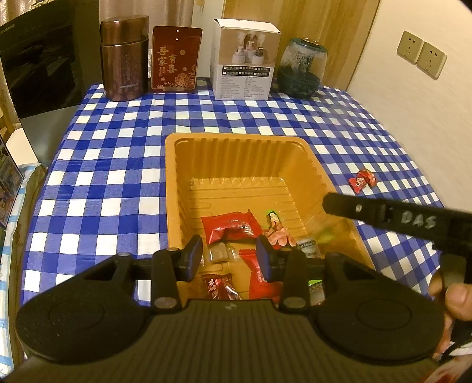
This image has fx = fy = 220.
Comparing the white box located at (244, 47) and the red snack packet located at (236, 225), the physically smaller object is the red snack packet.
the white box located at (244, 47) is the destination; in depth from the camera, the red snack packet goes farther
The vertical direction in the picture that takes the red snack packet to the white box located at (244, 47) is up.
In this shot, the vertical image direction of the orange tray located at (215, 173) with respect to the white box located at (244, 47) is down.
